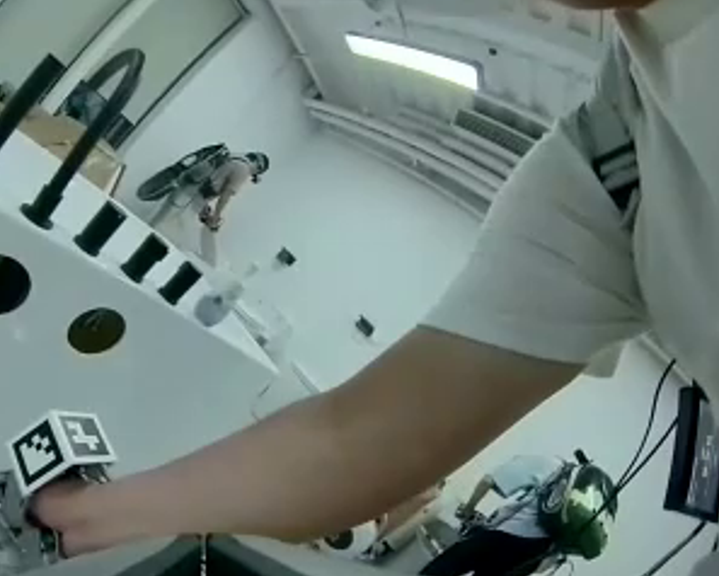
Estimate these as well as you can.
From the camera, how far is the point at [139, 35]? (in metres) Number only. 2.719
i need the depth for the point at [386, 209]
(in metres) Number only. 3.801
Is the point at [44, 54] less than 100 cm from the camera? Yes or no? No.
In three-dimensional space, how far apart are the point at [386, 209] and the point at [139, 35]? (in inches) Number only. 111.3
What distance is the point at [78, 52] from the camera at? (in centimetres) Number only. 235.0
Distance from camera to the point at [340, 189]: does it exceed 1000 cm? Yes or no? No.
